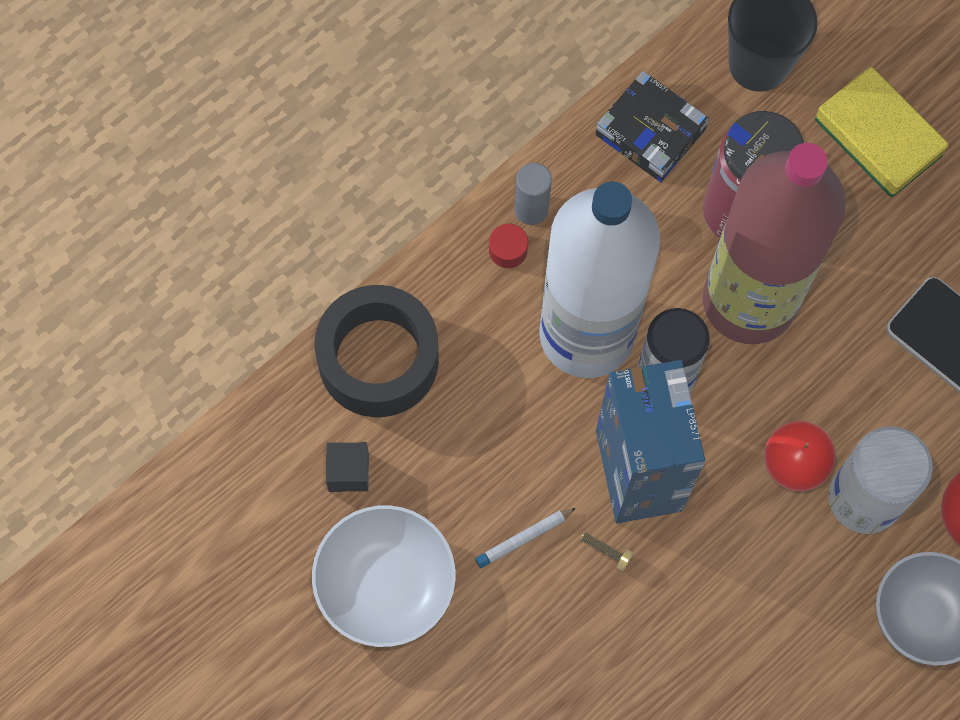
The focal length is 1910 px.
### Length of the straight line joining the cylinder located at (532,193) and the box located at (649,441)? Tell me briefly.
~0.29m

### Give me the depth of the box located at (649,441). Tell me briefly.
Approximately 1.54m.

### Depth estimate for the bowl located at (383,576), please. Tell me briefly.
About 1.67m from the camera.

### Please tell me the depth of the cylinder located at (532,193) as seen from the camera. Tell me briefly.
1.71m, roughly.

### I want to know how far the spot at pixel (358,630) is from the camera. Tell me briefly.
It's roughly 1.65m from the lens.

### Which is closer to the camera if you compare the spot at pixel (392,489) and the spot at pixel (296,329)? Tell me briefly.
The spot at pixel (392,489) is in front.

